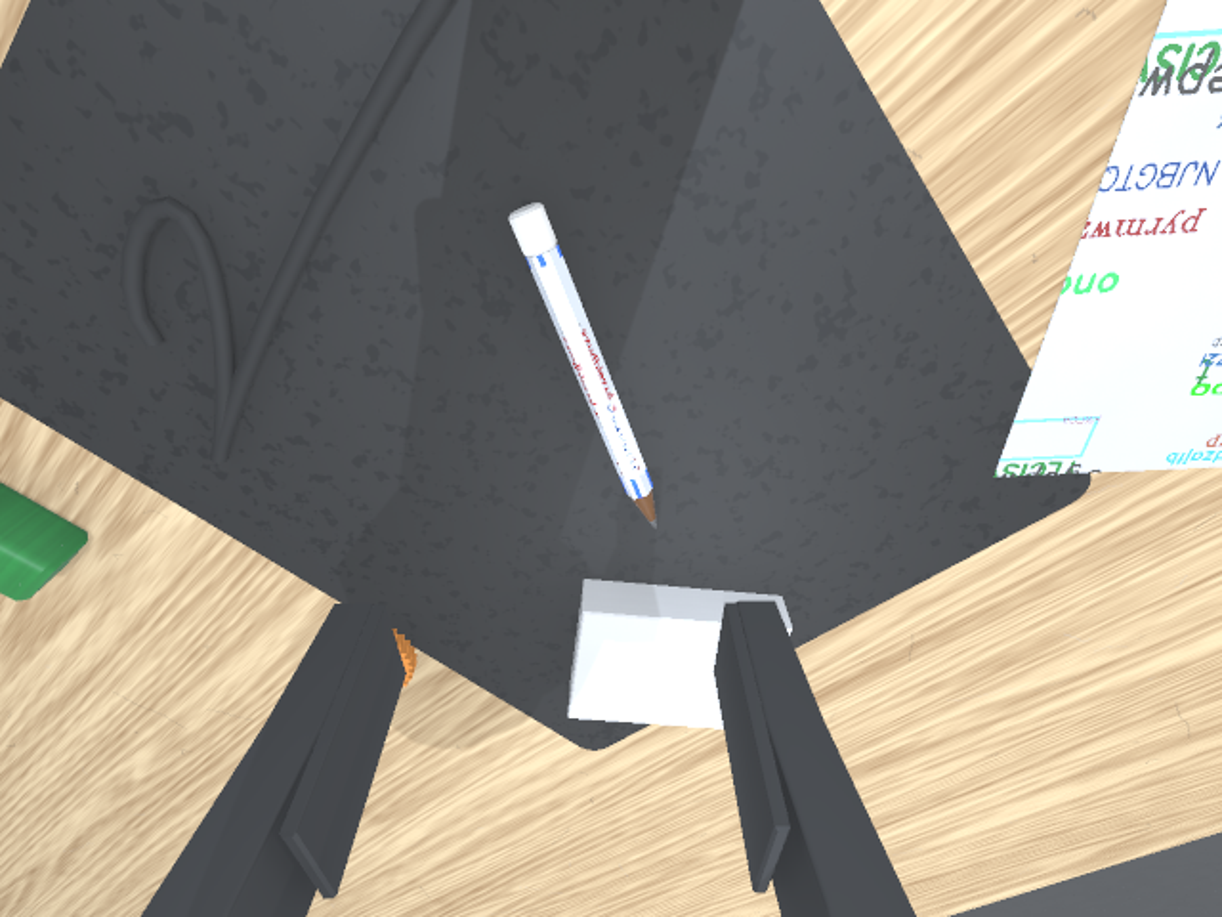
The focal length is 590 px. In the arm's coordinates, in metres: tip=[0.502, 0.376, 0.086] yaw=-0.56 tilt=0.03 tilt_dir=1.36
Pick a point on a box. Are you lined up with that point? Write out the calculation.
Box: pixel (650, 654)
Where the gripper would land: (578, 410)
Offset right in the image ~ 0.028 m
Offset up in the image ~ -0.109 m
Image right, in the arm's axes = (cos(yaw), sin(yaw)) = (cos(-0.56), sin(-0.56)) = (0.847, -0.531)
Image up, in the arm's axes = (-sin(yaw), cos(yaw)) = (0.531, 0.847)
Move = offset right * image right + offset up * image up = 0.028 * (0.847, -0.531) + (-0.109) * (0.531, 0.847) = (-0.034, -0.107) m
Target = tip + move = (0.502, 0.376) + (-0.034, -0.107) = (0.468, 0.269) m
Distance to move = sqrt((-0.034)**2 + (-0.107)**2) = 0.112 m
Lined up (within 0.02 m)? 0.112 >= 0.02, so no
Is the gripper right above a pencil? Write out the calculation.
Pencil: pixel (583, 350)
Where the gripper would land: (578, 410)
Offset right in the image ~ 0.002 m
Offset up in the image ~ 0.026 m
Image right, in the arm's axes = (cos(yaw), sin(yaw)) = (cos(-0.56), sin(-0.56)) = (0.847, -0.531)
Image up, in the arm's axes = (-sin(yaw), cos(yaw)) = (0.531, 0.847)
Move = offset right * image right + offset up * image up = 0.002 * (0.847, -0.531) + 0.026 * (0.531, 0.847) = (0.015, 0.021) m
Target = tip + move = (0.502, 0.376) + (0.015, 0.021) = (0.517, 0.397) m
Distance to move = sqrt(0.015**2 + 0.021**2) = 0.026 m
Lined up (within 0.02 m)? 0.026 >= 0.02, so no
